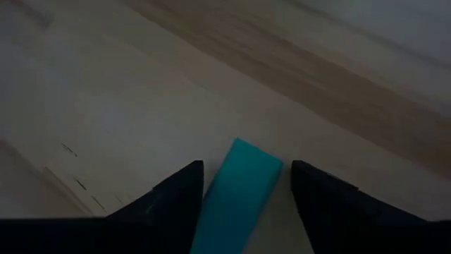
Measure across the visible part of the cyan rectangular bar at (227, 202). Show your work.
True span ≈ 2.6 cm
Edge pixels: (207, 192), (259, 217)
Apparent span = √((259 − 207)² + (217 − 192)²) = 58 px
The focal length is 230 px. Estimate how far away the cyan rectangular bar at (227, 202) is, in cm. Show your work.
Distance = focal length × true span ÷ apparent span = 230 × 2.6 ÷ 58 = 10.3 cm
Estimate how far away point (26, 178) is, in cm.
13.4
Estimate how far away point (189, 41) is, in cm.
13.0
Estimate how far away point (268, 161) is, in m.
0.102
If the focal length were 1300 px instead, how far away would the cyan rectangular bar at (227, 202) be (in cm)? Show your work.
Distance = focal length × true span ÷ apparent span = 1300 × 2.6 ÷ 58 = 58.3 cm
